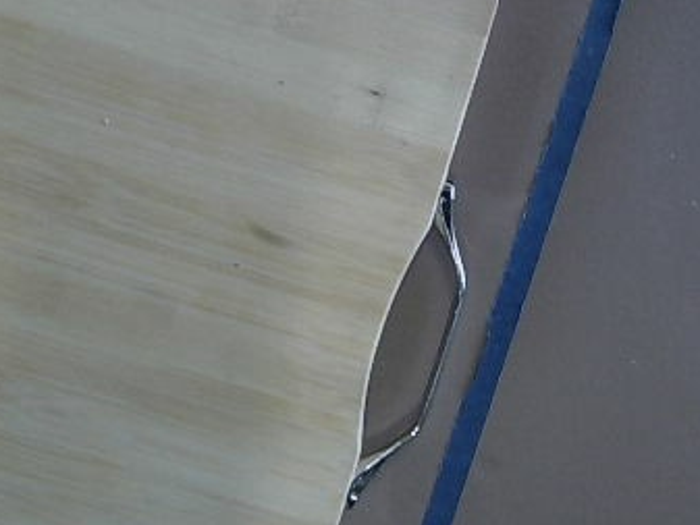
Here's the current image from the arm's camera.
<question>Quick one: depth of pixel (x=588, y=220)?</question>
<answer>327 millimeters</answer>
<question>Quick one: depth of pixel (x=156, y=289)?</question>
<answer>328 millimeters</answer>
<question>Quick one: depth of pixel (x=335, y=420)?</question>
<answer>334 millimeters</answer>
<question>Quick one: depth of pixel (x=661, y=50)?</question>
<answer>316 millimeters</answer>
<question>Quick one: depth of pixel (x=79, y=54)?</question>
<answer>318 millimeters</answer>
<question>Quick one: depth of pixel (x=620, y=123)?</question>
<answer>321 millimeters</answer>
